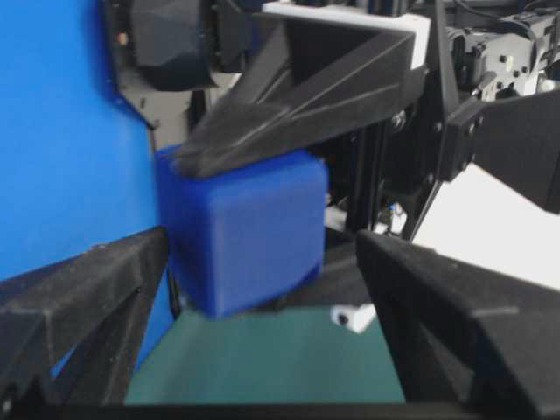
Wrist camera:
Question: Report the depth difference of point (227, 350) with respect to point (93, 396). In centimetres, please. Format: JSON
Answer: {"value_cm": 58.4}

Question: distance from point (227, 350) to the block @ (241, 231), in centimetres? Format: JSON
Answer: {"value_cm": 57.0}

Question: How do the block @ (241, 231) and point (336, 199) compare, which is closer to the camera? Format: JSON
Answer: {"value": "block @ (241, 231)"}

